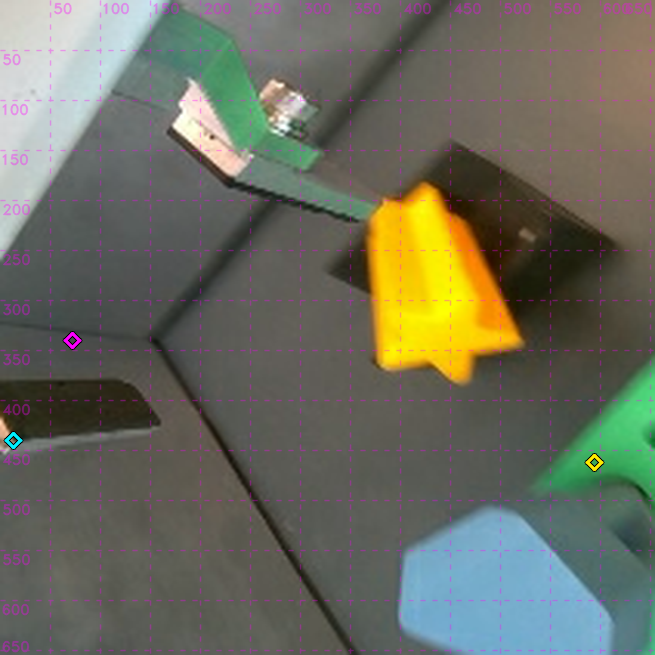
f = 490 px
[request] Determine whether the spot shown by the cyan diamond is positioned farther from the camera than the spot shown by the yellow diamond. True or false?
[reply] False.
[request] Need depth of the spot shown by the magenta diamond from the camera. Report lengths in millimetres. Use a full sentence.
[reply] In camera coordinates, the spot shown by the magenta diamond has a depth of 560 mm.
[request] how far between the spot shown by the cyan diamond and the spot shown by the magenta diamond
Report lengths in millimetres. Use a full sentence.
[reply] The segment joining the spot shown by the cyan diamond and the spot shown by the magenta diamond has a length of 463 mm.
